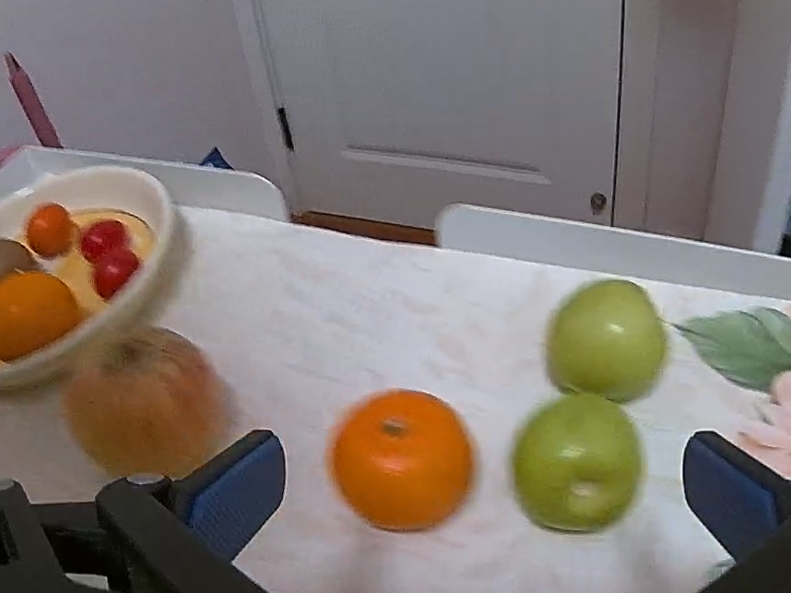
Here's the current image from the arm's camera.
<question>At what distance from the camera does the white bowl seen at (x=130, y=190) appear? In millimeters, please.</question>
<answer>434</answer>
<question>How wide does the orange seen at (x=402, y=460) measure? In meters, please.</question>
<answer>0.055</answer>
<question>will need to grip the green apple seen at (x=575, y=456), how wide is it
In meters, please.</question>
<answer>0.049</answer>
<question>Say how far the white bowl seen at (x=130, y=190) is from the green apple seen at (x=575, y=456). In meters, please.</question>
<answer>0.359</answer>
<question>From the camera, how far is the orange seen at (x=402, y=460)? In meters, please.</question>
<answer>0.252</answer>
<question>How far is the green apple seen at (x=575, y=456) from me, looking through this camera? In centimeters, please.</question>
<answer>24.4</answer>
